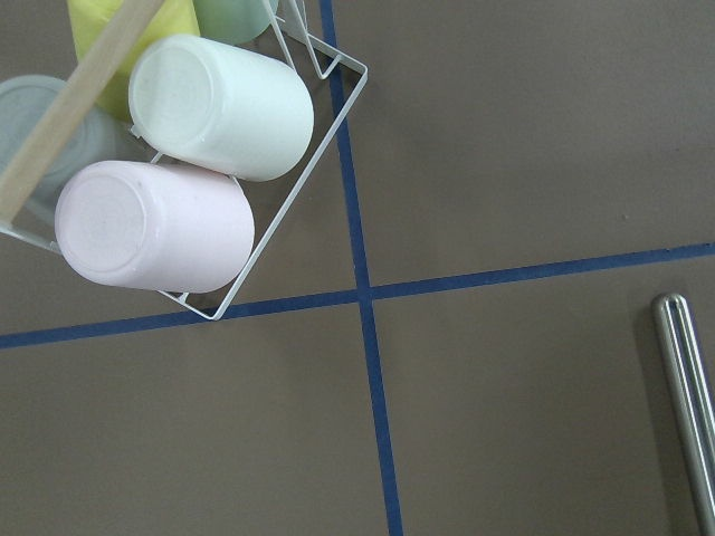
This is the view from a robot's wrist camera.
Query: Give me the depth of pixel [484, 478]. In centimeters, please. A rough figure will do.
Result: ~37 cm
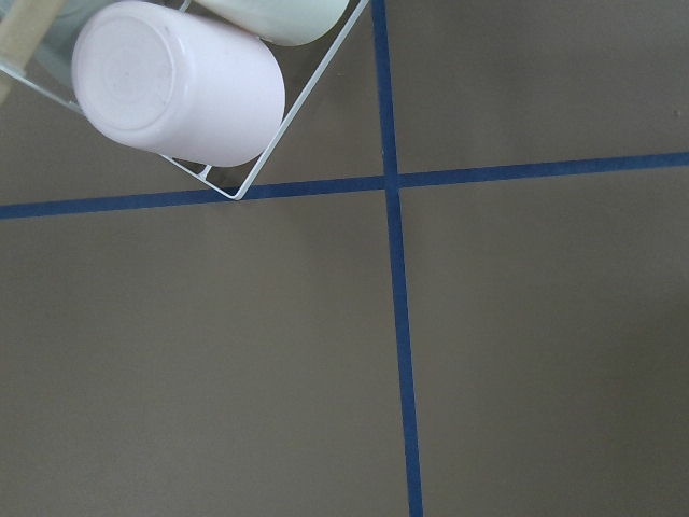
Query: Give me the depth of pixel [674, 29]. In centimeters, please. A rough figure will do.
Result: ~35 cm
